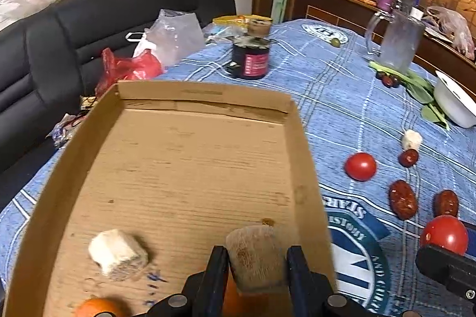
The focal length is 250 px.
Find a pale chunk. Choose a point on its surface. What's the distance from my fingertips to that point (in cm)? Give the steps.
Where the fingertips would meet: at (256, 253), depth ≈ 13.1 cm
Pale chunk: at (255, 258), depth ≈ 10.5 cm
Forward = object depth - fingertip depth = 10.5 - 13.1 = -2.6 cm
Right of the fingertips ≈ 0.0 cm
Down from the fingertips ≈ -0.5 cm
Distance = √(forward² + right² + down²) = √((-2.6)² + 0.0² + (-0.5)²) = 2.6 cm
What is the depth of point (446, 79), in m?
0.395
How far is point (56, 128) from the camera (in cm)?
65.9
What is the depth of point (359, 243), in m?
0.204
